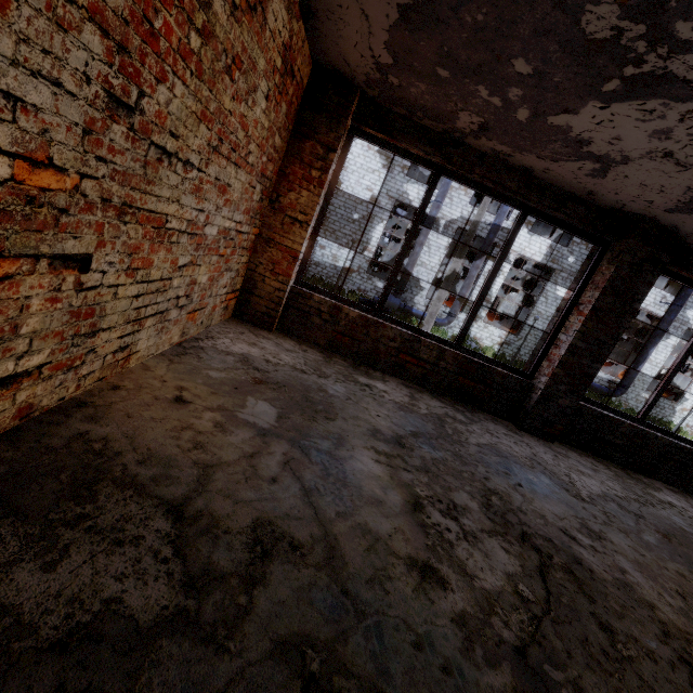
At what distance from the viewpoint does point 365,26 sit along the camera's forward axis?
298cm

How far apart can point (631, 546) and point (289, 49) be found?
5.54m

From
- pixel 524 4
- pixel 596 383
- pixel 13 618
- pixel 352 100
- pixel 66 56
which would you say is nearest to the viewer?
pixel 13 618

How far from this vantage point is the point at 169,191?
2246 mm

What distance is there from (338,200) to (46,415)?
23.1m

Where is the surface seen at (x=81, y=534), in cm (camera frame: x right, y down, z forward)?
(-106, 75, 139)

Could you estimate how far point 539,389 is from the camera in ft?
16.6

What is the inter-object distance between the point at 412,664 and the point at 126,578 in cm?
118

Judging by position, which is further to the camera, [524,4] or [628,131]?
[628,131]

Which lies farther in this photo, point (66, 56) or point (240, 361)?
point (240, 361)

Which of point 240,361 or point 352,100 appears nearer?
point 240,361

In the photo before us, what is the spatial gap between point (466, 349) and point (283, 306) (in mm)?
2783

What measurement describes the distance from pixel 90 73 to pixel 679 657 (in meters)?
4.27

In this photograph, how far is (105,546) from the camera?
1.38m

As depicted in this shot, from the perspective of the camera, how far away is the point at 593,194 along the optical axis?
14.1 ft

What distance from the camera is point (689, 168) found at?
3051 millimetres

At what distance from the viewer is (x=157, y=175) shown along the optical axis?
2.07 m

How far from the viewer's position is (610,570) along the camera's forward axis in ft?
8.67

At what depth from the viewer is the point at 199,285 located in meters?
3.33

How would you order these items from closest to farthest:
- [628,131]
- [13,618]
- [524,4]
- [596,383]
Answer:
[13,618] → [524,4] → [628,131] → [596,383]

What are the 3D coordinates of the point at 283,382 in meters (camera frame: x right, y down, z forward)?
(-0.63, 0.36, 3.47)

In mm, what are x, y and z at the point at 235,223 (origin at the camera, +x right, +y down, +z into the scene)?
(-1157, -1281, 3611)

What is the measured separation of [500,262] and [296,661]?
490cm
